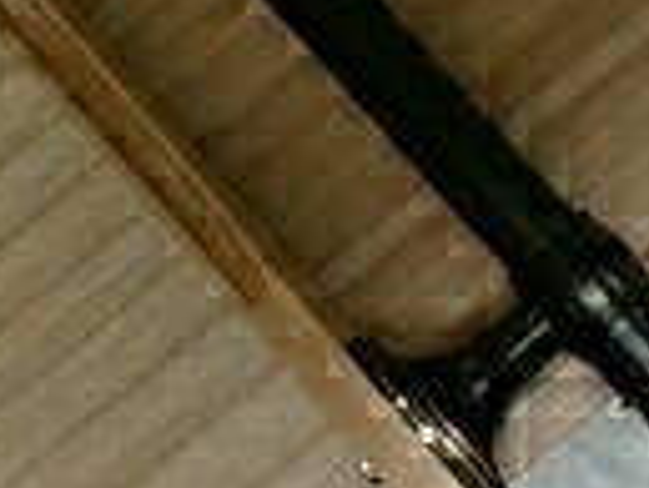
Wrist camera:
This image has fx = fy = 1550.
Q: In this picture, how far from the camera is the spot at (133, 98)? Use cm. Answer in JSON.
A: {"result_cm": 37.2}
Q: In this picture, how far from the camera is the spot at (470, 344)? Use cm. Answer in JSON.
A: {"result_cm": 36.4}
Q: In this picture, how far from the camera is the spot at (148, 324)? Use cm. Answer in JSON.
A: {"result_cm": 43.6}
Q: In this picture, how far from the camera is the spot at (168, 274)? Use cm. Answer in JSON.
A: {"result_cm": 43.7}
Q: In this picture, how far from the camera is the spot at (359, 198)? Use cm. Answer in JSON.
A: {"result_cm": 43.0}
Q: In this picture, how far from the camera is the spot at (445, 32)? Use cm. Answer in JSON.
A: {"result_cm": 43.1}
